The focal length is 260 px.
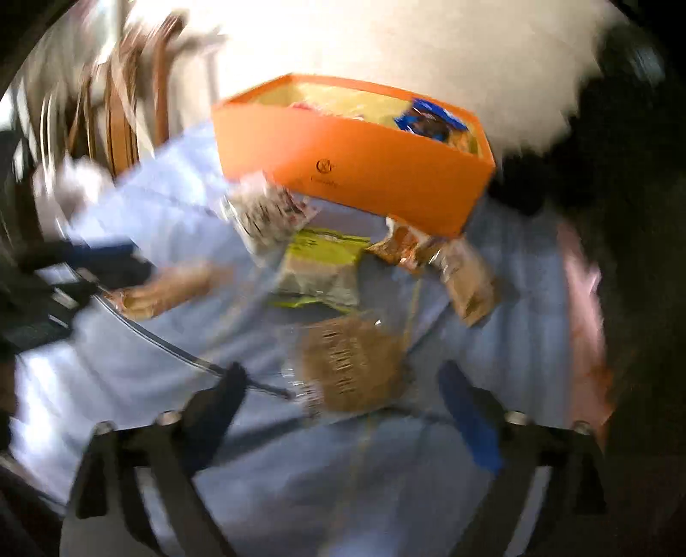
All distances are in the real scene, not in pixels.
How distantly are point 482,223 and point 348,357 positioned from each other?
0.300 m

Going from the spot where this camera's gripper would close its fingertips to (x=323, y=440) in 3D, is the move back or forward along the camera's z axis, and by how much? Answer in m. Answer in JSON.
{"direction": "forward", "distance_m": 0.057}

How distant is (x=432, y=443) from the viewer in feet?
0.624

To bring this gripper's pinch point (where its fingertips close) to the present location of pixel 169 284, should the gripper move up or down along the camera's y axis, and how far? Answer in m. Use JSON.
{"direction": "up", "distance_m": 0.042}

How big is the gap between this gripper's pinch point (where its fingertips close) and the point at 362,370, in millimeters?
68

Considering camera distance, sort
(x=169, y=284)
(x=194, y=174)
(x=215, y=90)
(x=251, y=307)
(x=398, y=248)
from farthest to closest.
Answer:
(x=215, y=90) > (x=194, y=174) > (x=398, y=248) > (x=251, y=307) > (x=169, y=284)

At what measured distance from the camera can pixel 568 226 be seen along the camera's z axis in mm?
318

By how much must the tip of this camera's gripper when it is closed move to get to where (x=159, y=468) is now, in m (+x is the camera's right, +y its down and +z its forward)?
(-0.050, 0.010, -0.084)

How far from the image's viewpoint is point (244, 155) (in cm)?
28.6

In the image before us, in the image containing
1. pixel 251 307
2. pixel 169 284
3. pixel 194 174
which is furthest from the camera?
pixel 194 174

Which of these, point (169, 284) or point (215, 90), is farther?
point (215, 90)

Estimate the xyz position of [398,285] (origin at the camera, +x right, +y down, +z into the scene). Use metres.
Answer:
(0.056, -0.006, 0.273)

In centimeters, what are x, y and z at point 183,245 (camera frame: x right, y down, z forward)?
(-19.4, -5.5, 27.2)

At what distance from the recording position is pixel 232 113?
23.6 cm

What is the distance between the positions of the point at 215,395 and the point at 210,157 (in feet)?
1.456

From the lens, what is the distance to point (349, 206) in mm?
315

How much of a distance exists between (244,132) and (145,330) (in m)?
0.248

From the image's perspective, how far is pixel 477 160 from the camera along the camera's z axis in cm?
21.0

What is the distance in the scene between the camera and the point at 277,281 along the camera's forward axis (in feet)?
0.850

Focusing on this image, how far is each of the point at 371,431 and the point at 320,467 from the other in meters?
0.051

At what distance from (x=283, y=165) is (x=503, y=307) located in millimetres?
313

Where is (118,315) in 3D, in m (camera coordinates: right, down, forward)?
(-0.250, 0.026, 0.211)

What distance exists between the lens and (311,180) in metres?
0.297

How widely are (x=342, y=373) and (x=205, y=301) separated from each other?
155mm

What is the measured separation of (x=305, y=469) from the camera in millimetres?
171

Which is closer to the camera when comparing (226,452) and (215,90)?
(226,452)
